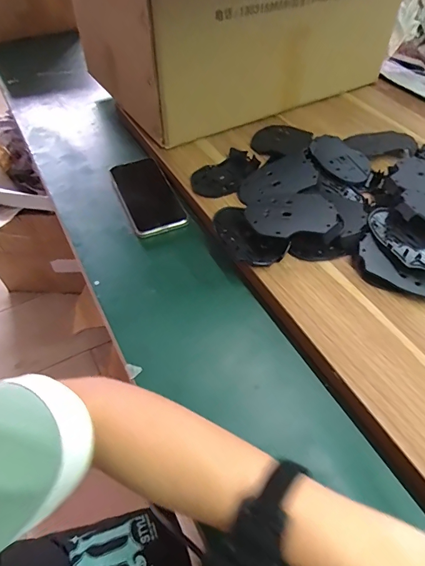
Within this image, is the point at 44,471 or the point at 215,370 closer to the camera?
the point at 44,471

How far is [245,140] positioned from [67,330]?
32.74 inches

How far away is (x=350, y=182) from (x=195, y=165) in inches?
9.20

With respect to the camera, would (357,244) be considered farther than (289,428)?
Yes

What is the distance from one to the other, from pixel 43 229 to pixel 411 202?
1047 millimetres

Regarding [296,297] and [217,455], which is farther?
[296,297]

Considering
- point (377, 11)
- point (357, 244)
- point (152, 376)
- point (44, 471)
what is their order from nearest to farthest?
1. point (44, 471)
2. point (152, 376)
3. point (357, 244)
4. point (377, 11)

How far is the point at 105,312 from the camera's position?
482 millimetres

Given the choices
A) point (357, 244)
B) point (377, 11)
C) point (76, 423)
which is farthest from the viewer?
point (377, 11)

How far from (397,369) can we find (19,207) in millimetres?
1026

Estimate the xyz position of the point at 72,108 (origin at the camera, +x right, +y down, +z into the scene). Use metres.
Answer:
(-0.283, -0.354, 0.803)

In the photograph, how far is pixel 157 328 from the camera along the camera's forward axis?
46.7cm

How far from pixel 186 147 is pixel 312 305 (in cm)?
35.1

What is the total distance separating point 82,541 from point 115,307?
0.886ft

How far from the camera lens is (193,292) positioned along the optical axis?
0.500 metres

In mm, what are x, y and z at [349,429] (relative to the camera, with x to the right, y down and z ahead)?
(130, 140, 378)

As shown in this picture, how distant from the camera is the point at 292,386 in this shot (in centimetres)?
40.8

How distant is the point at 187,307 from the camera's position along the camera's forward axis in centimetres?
48.7

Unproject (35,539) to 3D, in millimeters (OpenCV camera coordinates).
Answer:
(-216, 313, 483)

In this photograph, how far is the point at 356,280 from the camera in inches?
18.63

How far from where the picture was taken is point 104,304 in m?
0.490

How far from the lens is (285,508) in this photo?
0.838ft

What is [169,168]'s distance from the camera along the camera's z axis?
621mm
